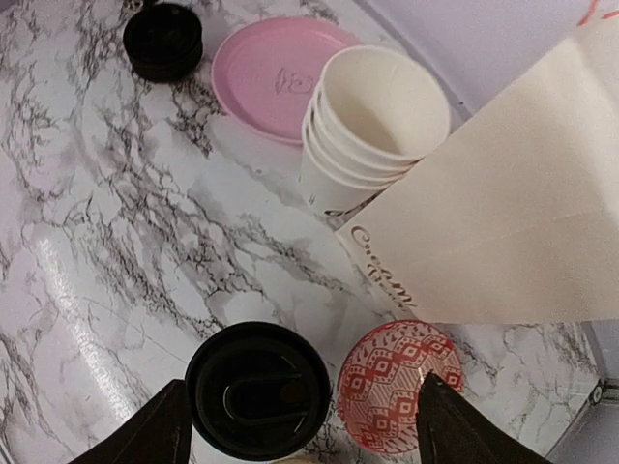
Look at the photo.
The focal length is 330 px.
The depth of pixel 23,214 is 28.4 cm.
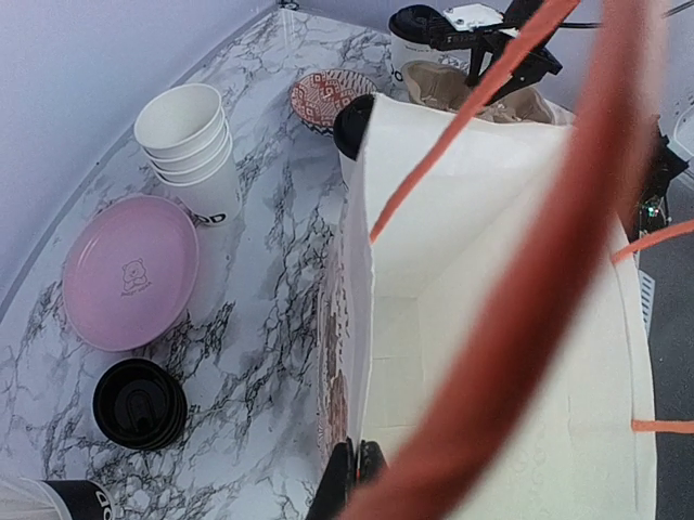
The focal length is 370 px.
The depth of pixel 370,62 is 55.7 cm.
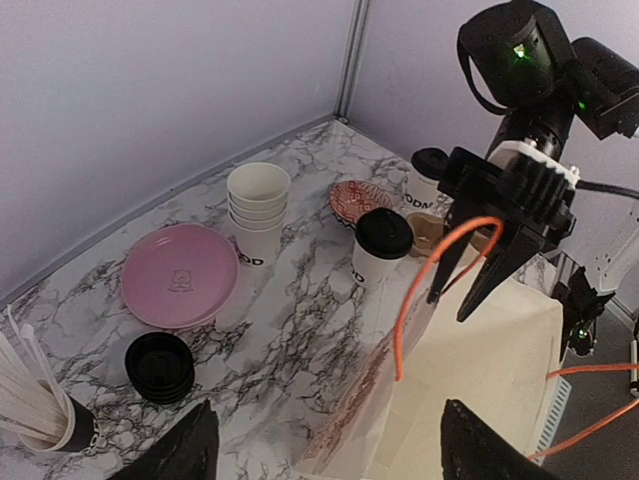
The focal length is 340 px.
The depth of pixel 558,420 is 43.5 cm.
